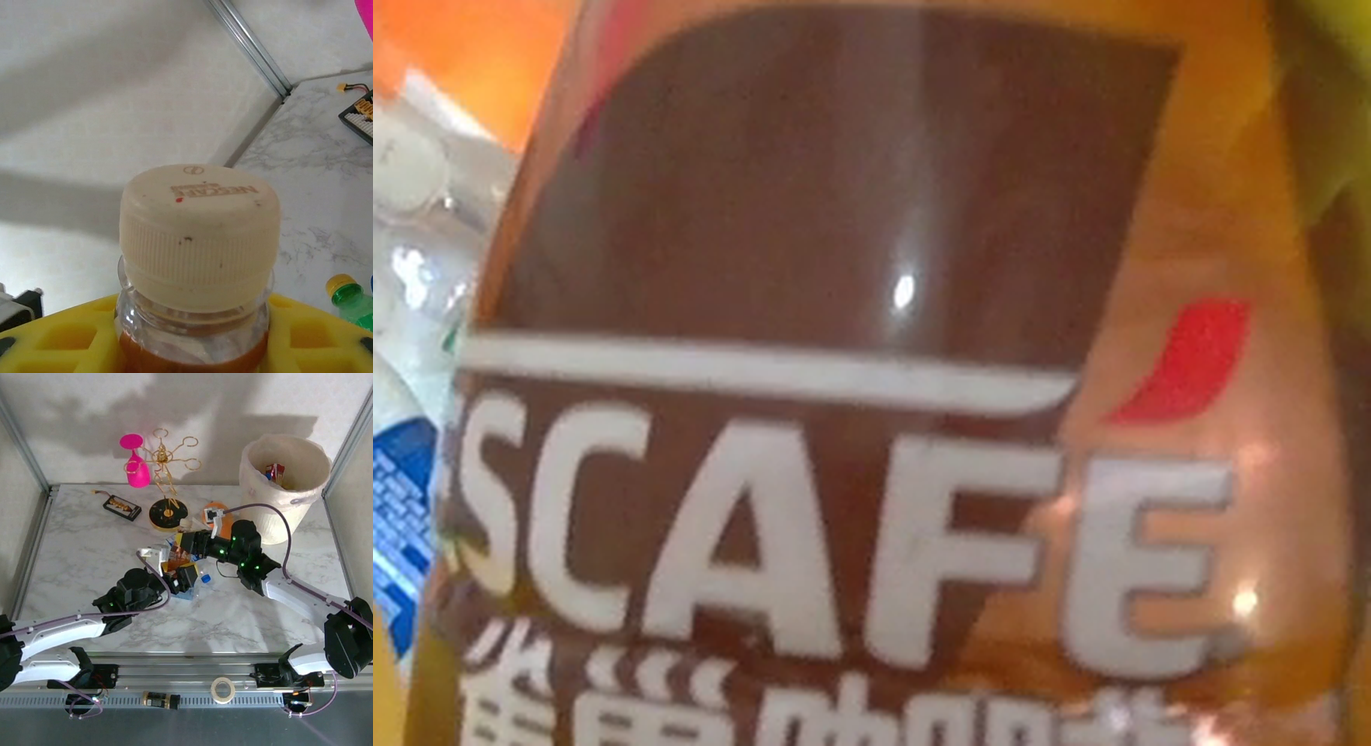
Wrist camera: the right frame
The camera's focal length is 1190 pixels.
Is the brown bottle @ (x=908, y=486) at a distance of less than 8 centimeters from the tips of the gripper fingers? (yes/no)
yes

